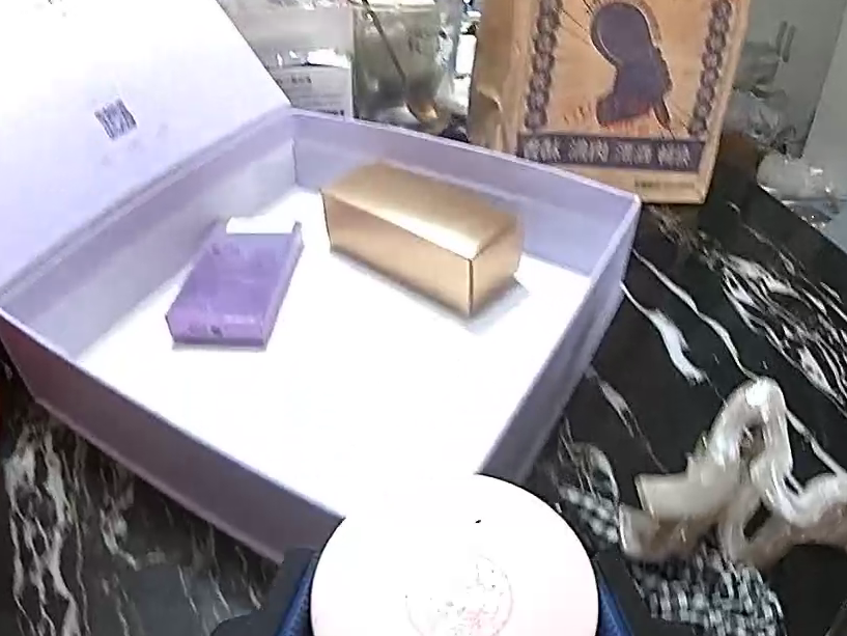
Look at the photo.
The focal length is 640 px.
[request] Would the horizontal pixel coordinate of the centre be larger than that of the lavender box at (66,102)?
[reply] yes
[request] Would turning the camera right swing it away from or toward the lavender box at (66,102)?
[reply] away from
